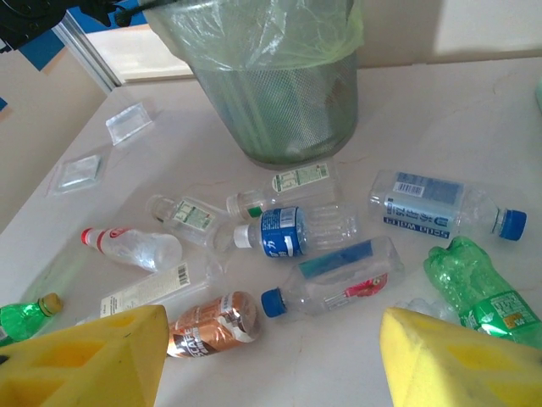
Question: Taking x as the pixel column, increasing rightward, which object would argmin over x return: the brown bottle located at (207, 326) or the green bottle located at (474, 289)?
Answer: the brown bottle

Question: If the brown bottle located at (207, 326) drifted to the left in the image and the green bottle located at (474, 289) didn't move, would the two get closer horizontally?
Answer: no

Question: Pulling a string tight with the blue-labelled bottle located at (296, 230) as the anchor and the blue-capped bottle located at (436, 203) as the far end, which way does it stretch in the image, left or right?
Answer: right

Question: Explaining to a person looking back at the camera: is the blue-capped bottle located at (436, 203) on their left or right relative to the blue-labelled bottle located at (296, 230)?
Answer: left

